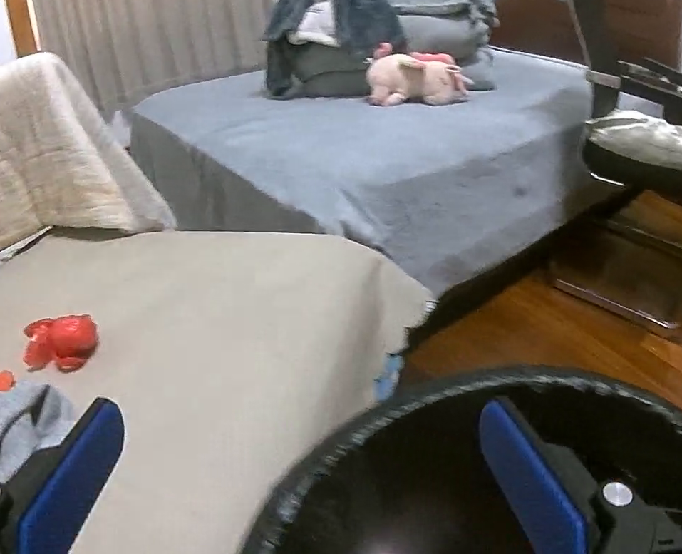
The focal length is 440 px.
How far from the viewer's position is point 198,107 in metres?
1.51

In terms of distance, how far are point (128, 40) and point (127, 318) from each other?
2.32 m

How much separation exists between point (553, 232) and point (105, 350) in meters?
1.16

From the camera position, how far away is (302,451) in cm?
28.8

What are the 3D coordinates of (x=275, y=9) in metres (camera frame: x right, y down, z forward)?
(-0.212, -0.945, 1.325)

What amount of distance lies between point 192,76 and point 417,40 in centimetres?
162.6

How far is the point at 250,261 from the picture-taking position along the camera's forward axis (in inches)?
18.60

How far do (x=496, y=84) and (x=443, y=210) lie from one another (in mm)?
824

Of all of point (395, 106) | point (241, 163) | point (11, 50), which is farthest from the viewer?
point (11, 50)

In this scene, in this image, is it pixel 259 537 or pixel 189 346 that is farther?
pixel 189 346

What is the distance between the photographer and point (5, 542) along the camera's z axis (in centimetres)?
4.9

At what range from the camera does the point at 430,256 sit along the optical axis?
0.89 meters

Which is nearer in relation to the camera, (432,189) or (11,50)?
(432,189)

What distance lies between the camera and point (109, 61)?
1.99 meters

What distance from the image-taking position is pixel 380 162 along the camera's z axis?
0.80 metres

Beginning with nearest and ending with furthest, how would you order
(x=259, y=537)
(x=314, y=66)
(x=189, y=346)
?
(x=259, y=537) → (x=189, y=346) → (x=314, y=66)

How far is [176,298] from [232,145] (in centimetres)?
69.3

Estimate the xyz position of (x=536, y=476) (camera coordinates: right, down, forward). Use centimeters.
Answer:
(4.3, 4.2, 8.0)

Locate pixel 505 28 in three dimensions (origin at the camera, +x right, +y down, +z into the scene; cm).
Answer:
(100.9, -147.0, 216.8)

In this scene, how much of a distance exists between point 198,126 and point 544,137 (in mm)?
1013

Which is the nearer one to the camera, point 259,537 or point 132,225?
point 259,537

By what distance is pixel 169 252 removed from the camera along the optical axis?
508mm

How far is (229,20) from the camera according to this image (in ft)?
7.51
